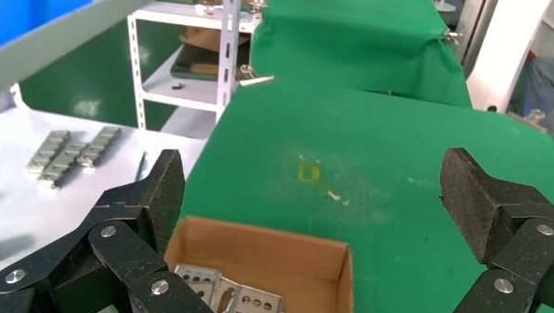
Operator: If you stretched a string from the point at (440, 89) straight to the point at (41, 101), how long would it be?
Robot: 1.89 m.
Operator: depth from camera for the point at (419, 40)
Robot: 1.24 m.
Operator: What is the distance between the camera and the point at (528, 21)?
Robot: 1.60 m.
